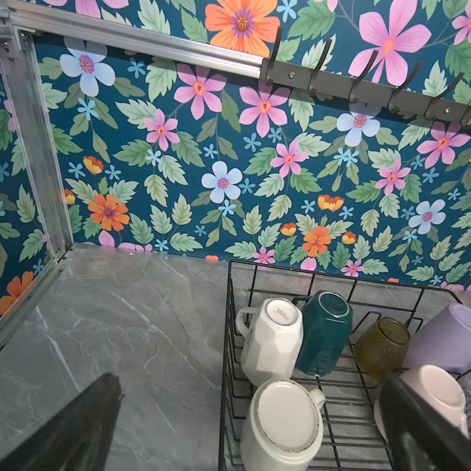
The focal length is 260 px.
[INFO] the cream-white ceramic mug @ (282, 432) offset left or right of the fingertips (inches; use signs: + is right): +1.4
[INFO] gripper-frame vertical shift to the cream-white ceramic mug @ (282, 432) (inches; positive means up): -8.1
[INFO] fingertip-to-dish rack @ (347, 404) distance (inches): 16.3
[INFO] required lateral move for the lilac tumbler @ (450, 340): right
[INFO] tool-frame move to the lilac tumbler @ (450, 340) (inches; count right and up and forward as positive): +12.0, -8.6, +8.8
